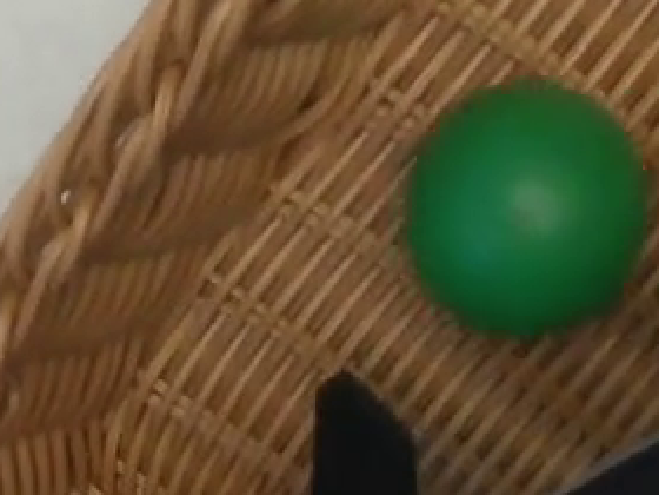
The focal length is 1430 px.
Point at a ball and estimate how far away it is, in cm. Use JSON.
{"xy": [526, 203], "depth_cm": 25.1}
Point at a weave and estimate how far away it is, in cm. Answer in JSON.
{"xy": [92, 314], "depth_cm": 27.2}
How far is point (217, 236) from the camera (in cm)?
28.8
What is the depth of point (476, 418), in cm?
30.7
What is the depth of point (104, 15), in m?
0.283
